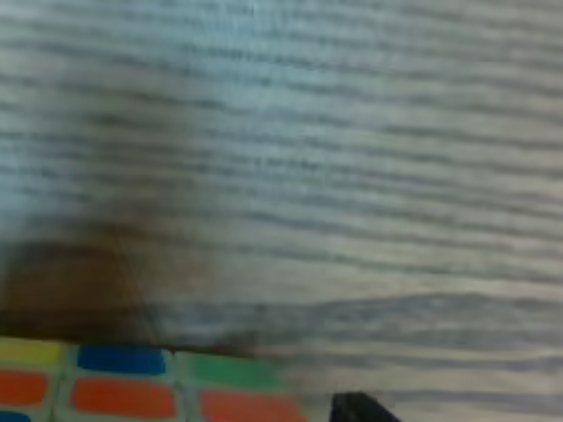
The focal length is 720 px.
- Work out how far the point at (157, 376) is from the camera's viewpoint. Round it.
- 12 centimetres
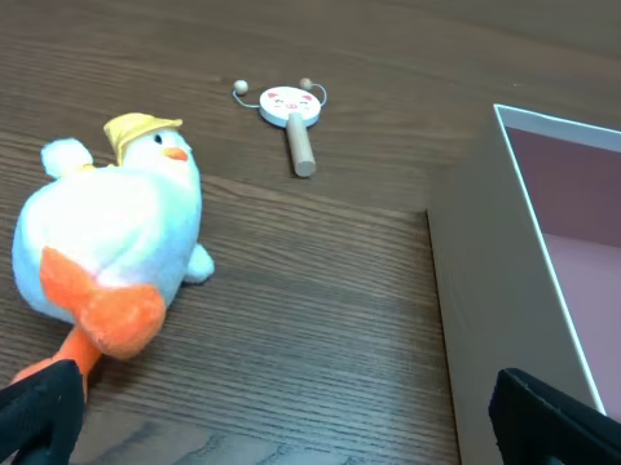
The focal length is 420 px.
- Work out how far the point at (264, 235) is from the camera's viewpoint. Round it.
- 27 centimetres
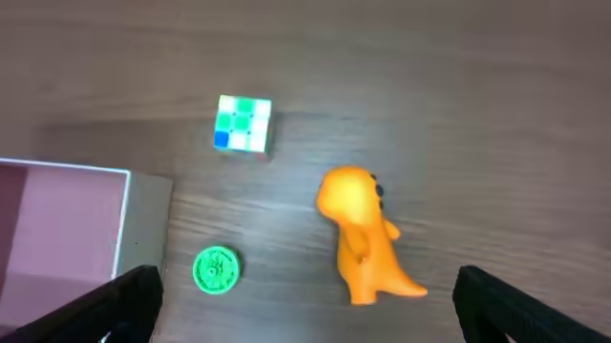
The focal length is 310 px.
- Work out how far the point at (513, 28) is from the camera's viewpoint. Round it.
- 39 centimetres
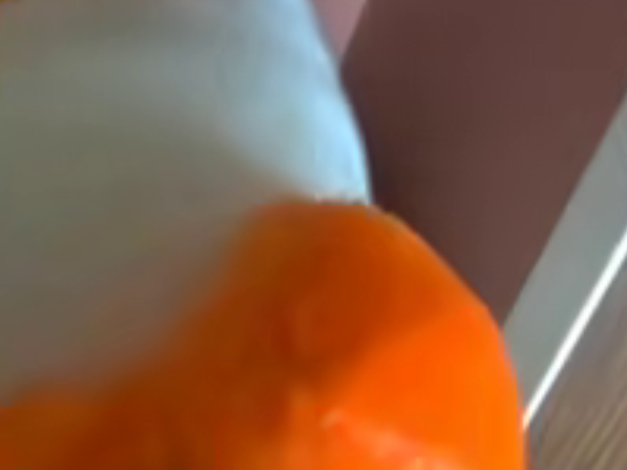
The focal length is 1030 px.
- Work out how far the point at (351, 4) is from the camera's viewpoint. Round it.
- 21 centimetres
